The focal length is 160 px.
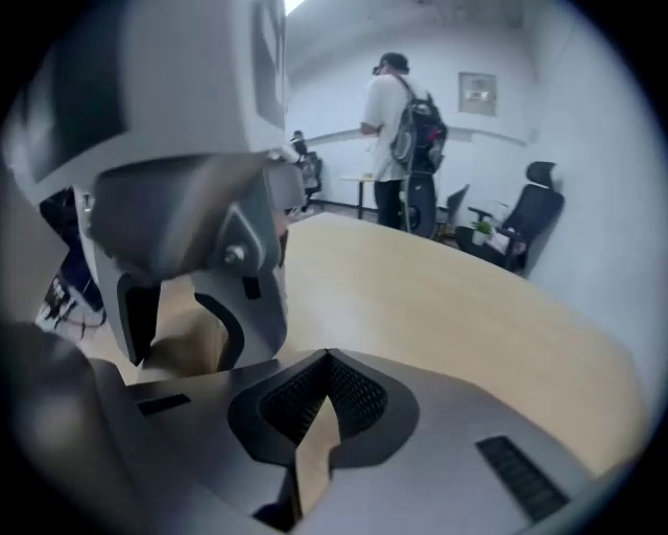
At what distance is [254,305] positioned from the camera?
9.2cm

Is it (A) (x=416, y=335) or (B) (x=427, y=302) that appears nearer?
(A) (x=416, y=335)

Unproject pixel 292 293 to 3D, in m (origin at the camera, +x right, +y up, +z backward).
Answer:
(-0.062, -0.038, -0.234)

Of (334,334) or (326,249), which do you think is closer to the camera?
(334,334)

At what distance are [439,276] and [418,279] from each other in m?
0.042

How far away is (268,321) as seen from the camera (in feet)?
0.328

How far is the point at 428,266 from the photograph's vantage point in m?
0.253

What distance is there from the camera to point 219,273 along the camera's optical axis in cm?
7.3

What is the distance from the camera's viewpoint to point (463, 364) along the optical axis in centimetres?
12.1

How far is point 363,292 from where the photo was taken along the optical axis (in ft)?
0.729

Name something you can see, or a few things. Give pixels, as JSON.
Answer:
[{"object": "backpack", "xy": [402, 137]}, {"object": "case", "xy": [186, 353]}]

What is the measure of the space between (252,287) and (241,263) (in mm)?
20

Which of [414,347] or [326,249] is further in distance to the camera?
[326,249]

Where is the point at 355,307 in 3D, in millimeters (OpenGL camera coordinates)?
(29, -52, -201)

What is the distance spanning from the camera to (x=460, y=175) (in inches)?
69.42

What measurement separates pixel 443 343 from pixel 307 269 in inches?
9.04

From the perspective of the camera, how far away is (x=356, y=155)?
2496 millimetres

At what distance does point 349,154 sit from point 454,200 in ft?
6.621
